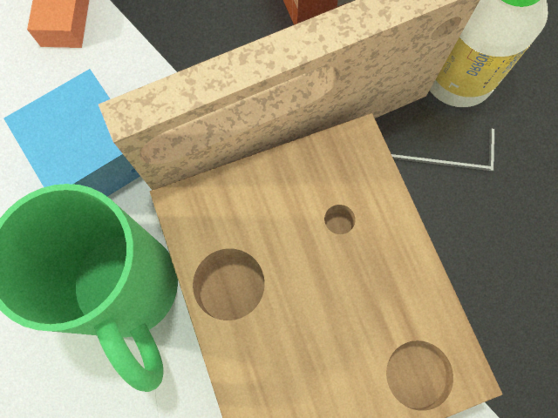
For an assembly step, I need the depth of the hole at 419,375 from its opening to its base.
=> About 1.2 cm
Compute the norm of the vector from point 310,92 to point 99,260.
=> About 17.0 cm
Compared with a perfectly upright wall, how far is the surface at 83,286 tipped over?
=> About 90°
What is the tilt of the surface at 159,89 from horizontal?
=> About 0°
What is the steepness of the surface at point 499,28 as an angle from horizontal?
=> About 60°
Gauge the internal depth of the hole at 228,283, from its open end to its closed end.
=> About 2.6 cm
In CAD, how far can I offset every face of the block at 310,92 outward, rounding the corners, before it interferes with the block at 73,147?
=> About 0.9 cm
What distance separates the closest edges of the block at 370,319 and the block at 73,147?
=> About 3.1 cm
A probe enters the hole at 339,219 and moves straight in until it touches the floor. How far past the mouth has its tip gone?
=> About 1.8 cm
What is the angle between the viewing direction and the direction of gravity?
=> About 16°
